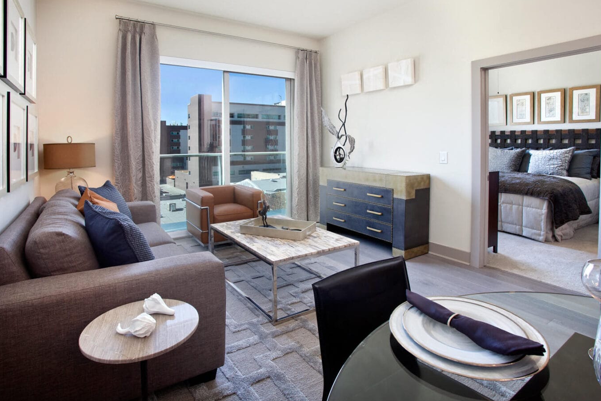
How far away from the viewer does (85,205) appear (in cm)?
206

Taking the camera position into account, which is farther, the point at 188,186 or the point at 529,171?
the point at 529,171

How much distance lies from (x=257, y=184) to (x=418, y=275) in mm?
2812

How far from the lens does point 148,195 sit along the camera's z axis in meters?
4.26

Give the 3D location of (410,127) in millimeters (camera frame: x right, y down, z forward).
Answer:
(1260, -837, 4310)

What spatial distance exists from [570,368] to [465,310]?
0.28 m

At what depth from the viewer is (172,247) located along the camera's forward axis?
9.08ft

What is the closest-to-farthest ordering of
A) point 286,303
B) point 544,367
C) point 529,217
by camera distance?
point 544,367 → point 286,303 → point 529,217

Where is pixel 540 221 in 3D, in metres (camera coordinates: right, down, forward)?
(2.86, 0.25, 4.46)

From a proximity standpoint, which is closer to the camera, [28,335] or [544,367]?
[544,367]

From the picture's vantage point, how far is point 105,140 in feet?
13.6

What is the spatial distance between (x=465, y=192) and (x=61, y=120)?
13.9ft

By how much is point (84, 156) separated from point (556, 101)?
662 cm

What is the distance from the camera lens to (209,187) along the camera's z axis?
4.65 meters

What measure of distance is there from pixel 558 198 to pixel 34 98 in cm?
545

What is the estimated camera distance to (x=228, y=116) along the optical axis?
5067 mm

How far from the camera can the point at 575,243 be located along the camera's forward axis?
14.4 ft

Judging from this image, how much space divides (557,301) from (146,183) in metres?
3.98

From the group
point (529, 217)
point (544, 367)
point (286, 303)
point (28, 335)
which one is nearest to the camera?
point (544, 367)

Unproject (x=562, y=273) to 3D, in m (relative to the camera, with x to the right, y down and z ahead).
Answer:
(2.41, 0.67, 3.43)

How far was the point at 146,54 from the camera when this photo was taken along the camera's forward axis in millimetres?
4159

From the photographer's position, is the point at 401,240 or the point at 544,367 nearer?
the point at 544,367

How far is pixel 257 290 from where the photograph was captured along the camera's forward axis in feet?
10.1
